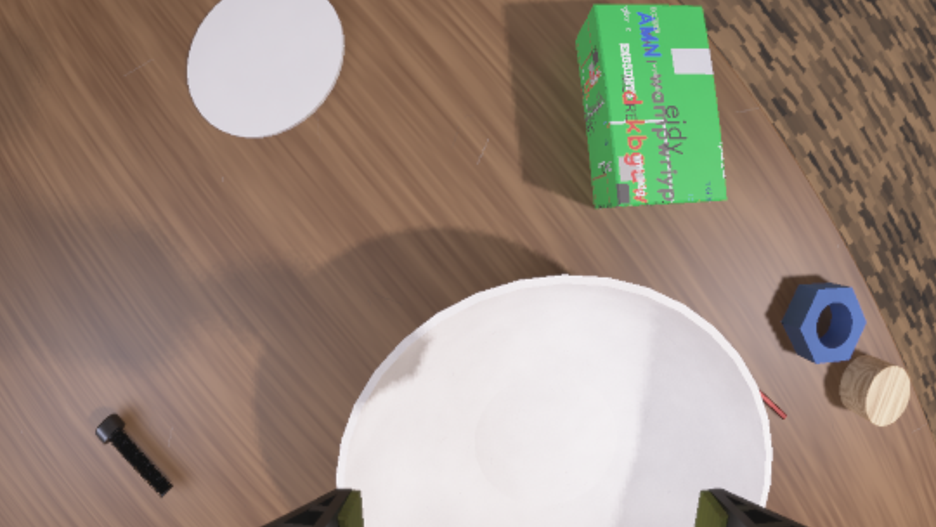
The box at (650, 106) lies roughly 162 millimetres from the fingertips.
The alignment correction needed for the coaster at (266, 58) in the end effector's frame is 123 millimetres to the left and 161 millimetres up.
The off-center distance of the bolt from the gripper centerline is 214 millimetres to the left.
